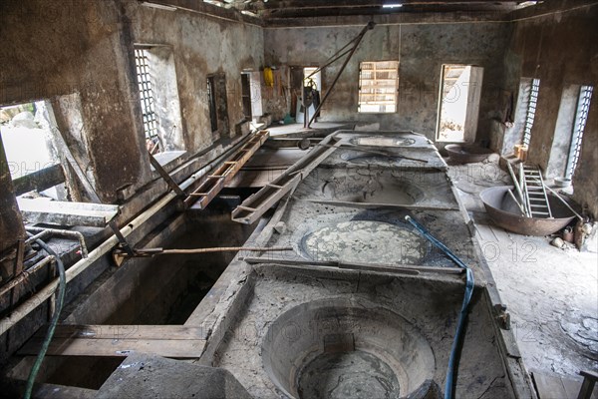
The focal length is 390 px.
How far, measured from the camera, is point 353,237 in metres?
5.76

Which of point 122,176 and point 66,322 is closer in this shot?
point 66,322

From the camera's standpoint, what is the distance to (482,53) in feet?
43.8

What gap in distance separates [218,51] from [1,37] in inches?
240

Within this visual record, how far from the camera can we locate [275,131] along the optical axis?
12.7 meters

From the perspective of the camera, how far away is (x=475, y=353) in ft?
12.4

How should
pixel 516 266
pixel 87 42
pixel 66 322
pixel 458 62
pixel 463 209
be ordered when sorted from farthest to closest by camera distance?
pixel 458 62 → pixel 516 266 → pixel 463 209 → pixel 87 42 → pixel 66 322

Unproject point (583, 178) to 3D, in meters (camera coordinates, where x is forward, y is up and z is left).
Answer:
(8.30, 0.46, -6.09)

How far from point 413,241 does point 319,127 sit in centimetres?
847

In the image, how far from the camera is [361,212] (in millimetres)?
6629

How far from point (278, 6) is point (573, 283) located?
947cm

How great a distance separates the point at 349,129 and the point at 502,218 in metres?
6.21

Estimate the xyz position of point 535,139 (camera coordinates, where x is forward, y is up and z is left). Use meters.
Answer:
(10.59, 1.65, -6.46)

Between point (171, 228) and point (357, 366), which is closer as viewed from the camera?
point (357, 366)

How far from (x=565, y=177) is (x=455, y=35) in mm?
6355

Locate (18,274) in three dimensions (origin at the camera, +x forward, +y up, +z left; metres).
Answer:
(3.67, -0.71, 2.65)

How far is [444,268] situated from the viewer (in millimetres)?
4605

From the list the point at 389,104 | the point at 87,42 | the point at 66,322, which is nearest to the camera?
the point at 66,322

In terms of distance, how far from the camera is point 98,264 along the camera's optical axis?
5000 millimetres

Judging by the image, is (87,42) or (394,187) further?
(394,187)

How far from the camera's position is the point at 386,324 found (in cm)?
447

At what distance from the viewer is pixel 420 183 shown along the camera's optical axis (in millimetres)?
8180

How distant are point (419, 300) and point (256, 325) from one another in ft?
6.16
